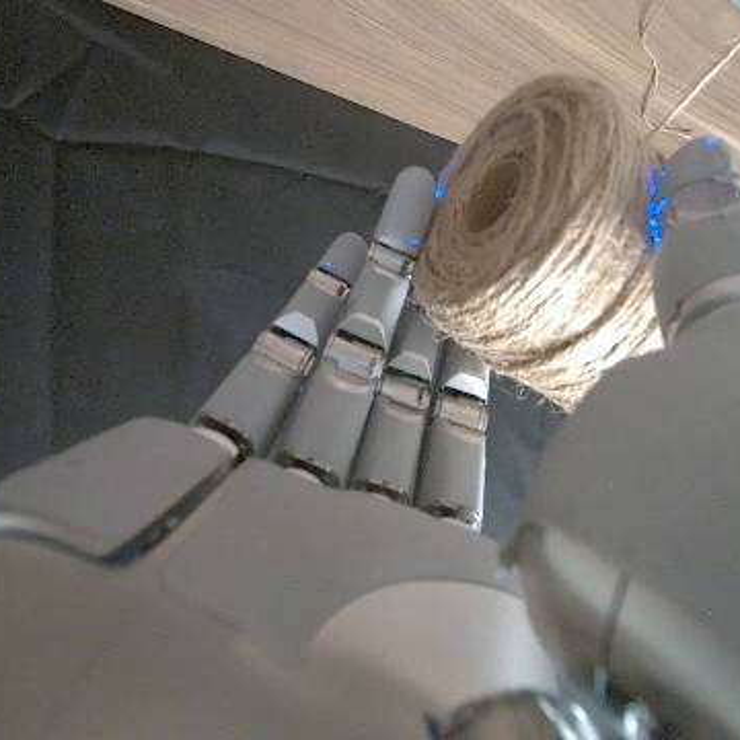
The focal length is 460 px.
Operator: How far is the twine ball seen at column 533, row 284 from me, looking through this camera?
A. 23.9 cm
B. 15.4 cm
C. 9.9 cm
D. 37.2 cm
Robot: C.
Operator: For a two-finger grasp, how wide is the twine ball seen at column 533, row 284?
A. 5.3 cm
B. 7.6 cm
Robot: A.
